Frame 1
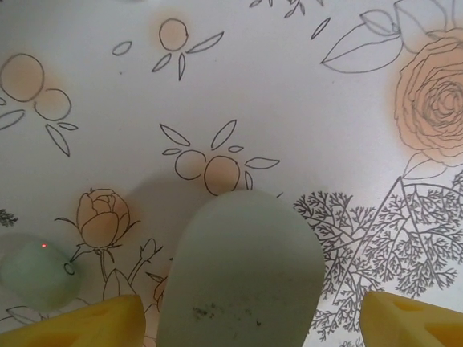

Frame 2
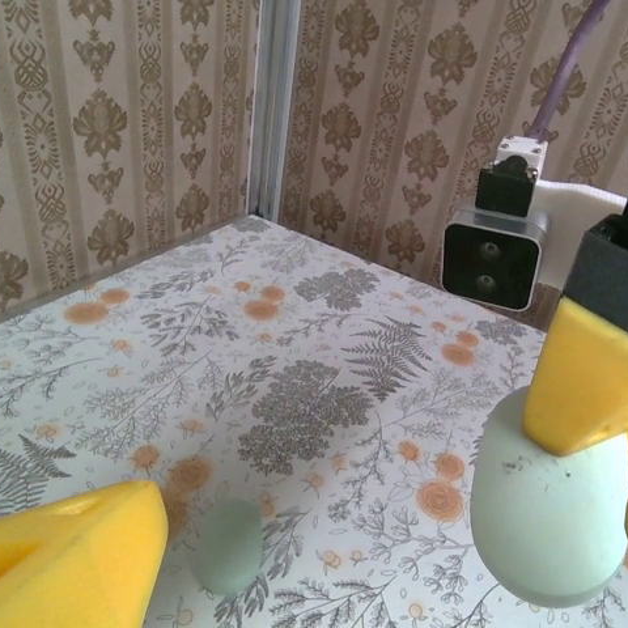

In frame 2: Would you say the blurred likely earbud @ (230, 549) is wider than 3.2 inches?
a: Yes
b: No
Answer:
b: No
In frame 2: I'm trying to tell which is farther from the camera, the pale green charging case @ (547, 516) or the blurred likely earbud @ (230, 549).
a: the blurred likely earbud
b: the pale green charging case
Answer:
a: the blurred likely earbud
